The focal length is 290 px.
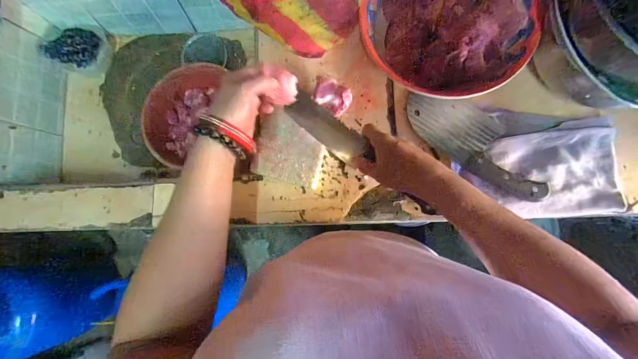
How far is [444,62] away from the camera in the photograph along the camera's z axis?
1.379ft

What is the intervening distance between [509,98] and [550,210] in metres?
0.22

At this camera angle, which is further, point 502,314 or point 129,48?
point 129,48

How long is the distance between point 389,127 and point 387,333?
1.174 ft

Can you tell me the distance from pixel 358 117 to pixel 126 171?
0.50m

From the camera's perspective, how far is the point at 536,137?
0.43 metres

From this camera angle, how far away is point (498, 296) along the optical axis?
179 millimetres

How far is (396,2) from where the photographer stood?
1.532ft

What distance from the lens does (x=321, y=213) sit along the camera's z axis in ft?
1.50

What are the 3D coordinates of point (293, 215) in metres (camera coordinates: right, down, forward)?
(-0.041, 0.057, 0.460)

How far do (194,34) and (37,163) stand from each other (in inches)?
16.39

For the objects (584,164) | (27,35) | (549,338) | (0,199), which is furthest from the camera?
(27,35)

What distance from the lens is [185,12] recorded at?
2.039ft

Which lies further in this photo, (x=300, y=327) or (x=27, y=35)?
(x=27, y=35)

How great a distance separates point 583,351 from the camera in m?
0.15

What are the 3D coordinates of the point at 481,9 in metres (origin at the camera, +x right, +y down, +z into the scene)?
(0.228, -0.237, 0.407)

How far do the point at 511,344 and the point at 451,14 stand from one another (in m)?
0.43

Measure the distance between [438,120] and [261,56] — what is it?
319 mm

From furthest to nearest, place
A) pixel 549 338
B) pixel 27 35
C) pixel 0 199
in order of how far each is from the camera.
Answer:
pixel 27 35
pixel 0 199
pixel 549 338

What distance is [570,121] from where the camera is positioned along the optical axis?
424 millimetres

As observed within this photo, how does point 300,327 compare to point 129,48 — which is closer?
point 300,327

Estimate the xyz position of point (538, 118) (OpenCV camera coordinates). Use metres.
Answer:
(0.330, -0.092, 0.437)

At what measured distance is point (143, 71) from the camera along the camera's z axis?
26.21 inches
